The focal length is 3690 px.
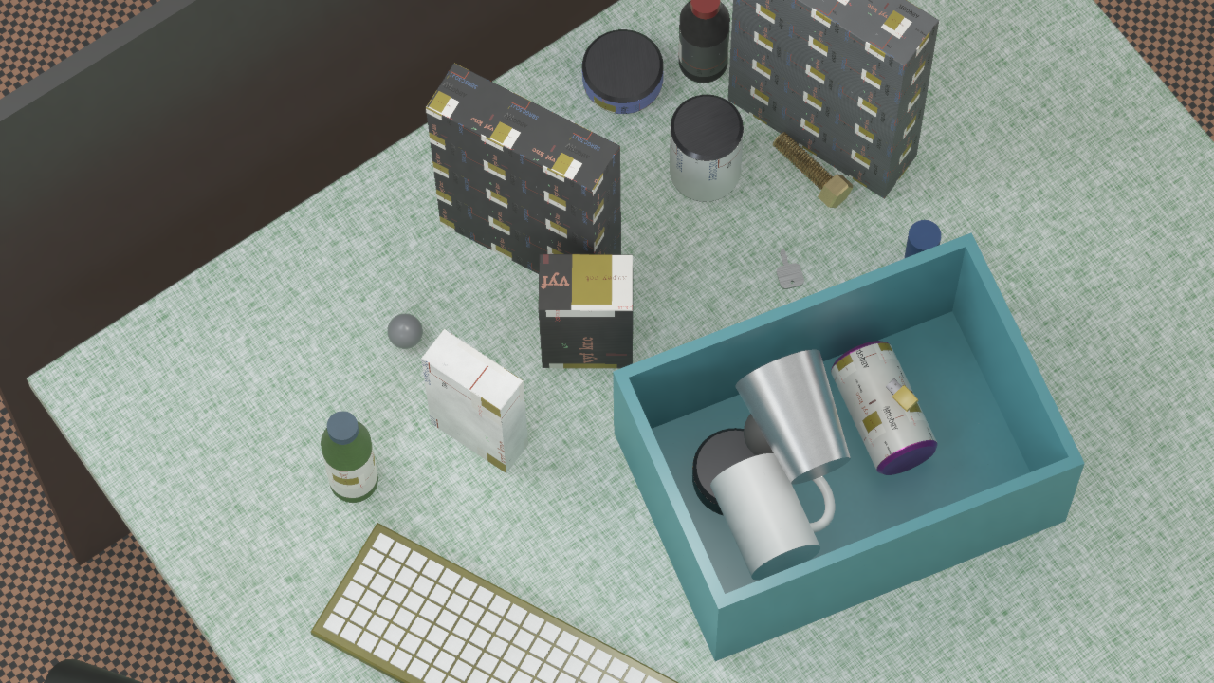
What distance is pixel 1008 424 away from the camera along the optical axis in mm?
3713

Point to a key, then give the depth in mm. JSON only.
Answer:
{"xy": [789, 273], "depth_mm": 3782}

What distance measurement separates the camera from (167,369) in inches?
147.70

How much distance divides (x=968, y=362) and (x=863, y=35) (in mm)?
396

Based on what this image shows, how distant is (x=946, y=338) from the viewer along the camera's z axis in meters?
3.75

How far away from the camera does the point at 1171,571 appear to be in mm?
3663

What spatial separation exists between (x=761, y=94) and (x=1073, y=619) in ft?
2.05

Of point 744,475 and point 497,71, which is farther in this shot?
point 497,71

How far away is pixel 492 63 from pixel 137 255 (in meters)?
0.47

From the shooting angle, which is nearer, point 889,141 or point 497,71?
point 889,141

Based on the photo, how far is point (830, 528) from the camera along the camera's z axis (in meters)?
3.68

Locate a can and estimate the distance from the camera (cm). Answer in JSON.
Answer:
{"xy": [877, 409], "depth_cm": 365.8}

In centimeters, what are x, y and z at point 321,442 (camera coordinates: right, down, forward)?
(-27.8, 9.8, 360.1)

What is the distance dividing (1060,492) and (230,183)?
38.09 inches

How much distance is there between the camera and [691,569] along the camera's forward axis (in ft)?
11.64

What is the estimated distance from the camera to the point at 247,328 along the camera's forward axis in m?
3.77

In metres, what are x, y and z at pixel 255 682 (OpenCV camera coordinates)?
(-0.345, 0.335, 3.628)

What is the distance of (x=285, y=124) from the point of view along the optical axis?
3.91 metres
